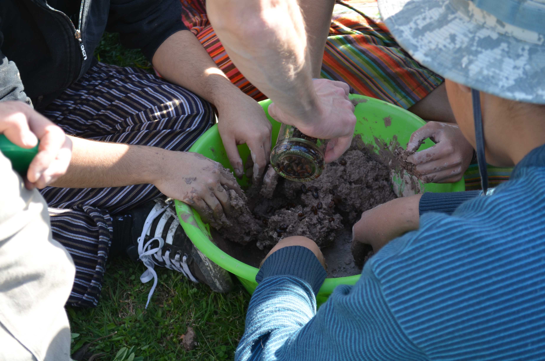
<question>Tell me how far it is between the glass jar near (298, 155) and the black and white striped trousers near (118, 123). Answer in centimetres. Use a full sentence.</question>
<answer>The segment joining the glass jar near (298, 155) and the black and white striped trousers near (118, 123) has a length of 33.4 cm.</answer>
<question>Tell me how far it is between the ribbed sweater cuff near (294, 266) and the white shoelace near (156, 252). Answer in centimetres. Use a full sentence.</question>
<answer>The segment joining the ribbed sweater cuff near (294, 266) and the white shoelace near (156, 252) has a length of 28.0 cm.</answer>
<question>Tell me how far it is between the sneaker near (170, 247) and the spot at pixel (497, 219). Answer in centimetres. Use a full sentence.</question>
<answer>The segment joining the sneaker near (170, 247) and the spot at pixel (497, 219) has a length of 50.0 cm.</answer>
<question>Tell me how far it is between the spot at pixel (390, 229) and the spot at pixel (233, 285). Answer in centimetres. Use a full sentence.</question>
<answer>The segment joining the spot at pixel (390, 229) and the spot at pixel (233, 285) has a length of 26.2 cm.</answer>
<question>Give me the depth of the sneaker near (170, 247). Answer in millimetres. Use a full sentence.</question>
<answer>In this image, the depth of the sneaker near (170, 247) is roughly 837 mm.</answer>
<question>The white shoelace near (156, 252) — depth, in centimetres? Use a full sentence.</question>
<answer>In this image, the depth of the white shoelace near (156, 252) is roughly 84.3 cm.</answer>
